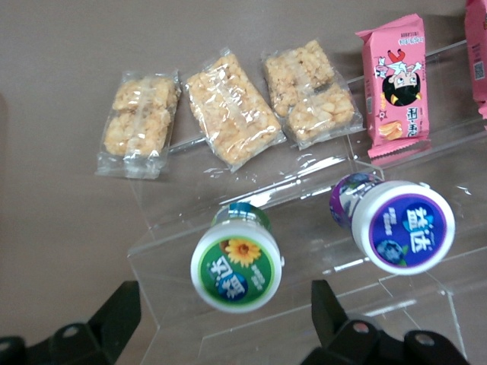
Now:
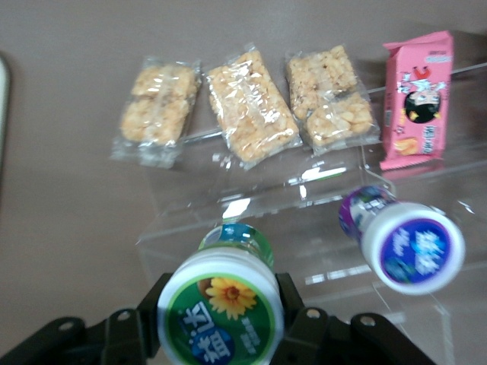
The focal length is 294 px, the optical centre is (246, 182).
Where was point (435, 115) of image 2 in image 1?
[416, 96]
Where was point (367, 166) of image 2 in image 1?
[355, 157]
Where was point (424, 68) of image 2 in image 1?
[398, 50]
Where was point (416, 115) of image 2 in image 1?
[396, 98]
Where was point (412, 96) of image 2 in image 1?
[390, 80]
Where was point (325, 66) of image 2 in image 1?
[301, 61]
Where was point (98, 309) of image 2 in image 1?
hidden
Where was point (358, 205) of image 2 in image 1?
[346, 193]
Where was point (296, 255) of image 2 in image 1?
[295, 256]
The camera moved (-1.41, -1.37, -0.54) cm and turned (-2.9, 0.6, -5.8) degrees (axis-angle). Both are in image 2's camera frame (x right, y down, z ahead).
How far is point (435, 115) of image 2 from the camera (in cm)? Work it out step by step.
Same point in image 1: (416, 96)
Lens distortion: small
Corrected for the turn = (416, 96) rotated by (2.9, -0.6, 5.8) degrees = (423, 98)
Parallax in y = 98 - 115 = -17 px
Pixels from centre = 98 - 182 = -84 px
Depth = (focal length * move down - pixels from centre * move ahead) / parallax = (294 * (-1.37) - (-84) * (-0.54)) / (-17) = (-402.78 - 45.36) / (-17) = -448.14 / (-17) = 26.4 cm
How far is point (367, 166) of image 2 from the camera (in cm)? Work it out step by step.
Same point in image 1: (355, 157)
Lens distortion: small
Corrected for the turn = (355, 157) rotated by (2.9, -0.6, 5.8) degrees = (355, 153)
Parallax in y = 153 - 166 = -13 px
Pixels from centre = 153 - 182 = -29 px
Depth = (focal length * move down - pixels from centre * move ahead) / parallax = (294 * (-1.37) - (-29) * (-0.54)) / (-13) = (-402.78 - 15.66) / (-13) = -418.44 / (-13) = 32.2 cm
